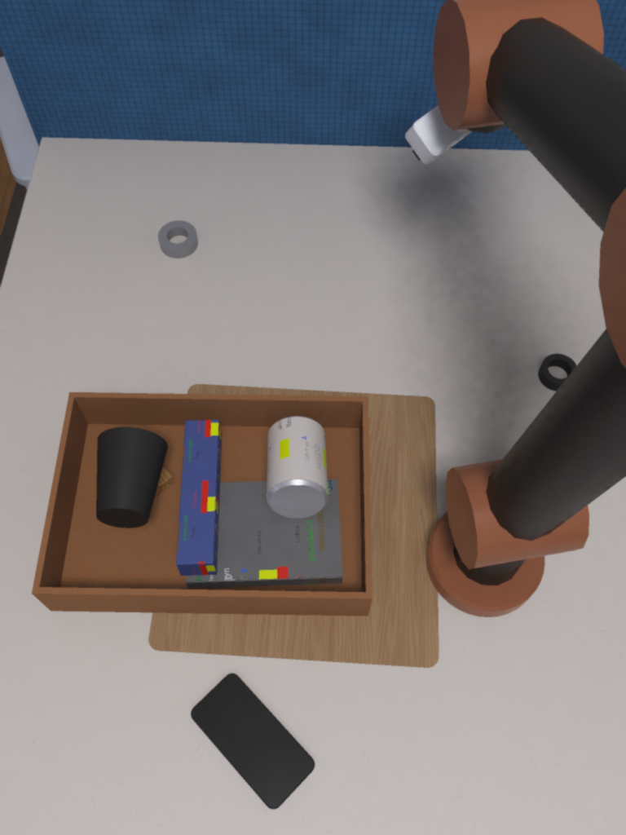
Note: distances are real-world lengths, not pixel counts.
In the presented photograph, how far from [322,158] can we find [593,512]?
0.715m

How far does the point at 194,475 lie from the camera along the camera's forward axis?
958mm

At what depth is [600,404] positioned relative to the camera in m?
0.506

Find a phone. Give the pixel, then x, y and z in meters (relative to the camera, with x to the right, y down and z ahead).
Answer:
(253,740), at (-0.066, 0.357, 0.871)

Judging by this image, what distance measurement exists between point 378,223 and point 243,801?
0.838 meters

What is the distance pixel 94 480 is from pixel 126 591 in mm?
197

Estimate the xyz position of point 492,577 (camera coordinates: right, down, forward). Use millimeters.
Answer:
(205, 183, 901)

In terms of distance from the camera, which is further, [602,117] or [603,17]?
[603,17]

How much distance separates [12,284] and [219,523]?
0.515 m

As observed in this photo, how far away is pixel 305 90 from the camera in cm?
122.9

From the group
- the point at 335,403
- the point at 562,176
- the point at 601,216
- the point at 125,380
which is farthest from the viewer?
the point at 125,380

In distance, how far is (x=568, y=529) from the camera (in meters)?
0.781

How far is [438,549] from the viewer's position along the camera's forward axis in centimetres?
94.8

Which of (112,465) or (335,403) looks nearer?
(112,465)

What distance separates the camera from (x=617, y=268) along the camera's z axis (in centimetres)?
41.8

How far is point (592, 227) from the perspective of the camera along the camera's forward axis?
1241 mm

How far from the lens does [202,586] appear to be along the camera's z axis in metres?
0.952

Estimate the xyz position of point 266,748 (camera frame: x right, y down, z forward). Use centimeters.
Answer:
(-5.1, 36.3, 86.8)
